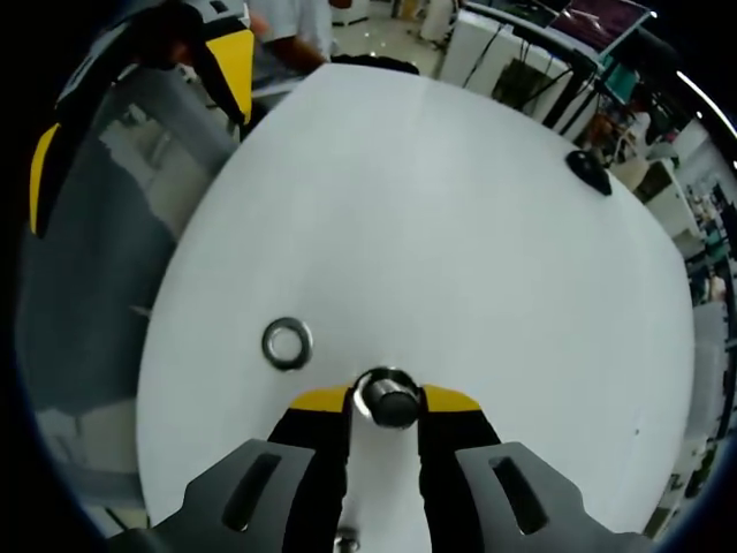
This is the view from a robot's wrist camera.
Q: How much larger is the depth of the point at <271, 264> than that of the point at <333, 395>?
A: Approximately 0.073 m.
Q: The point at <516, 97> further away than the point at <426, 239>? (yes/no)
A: Yes.
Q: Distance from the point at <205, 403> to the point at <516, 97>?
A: Approximately 2.205 m.
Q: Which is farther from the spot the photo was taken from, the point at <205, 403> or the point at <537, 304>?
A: The point at <537, 304>.
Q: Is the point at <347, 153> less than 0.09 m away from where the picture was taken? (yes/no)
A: No.
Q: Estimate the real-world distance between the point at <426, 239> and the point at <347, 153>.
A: Approximately 0.113 m.
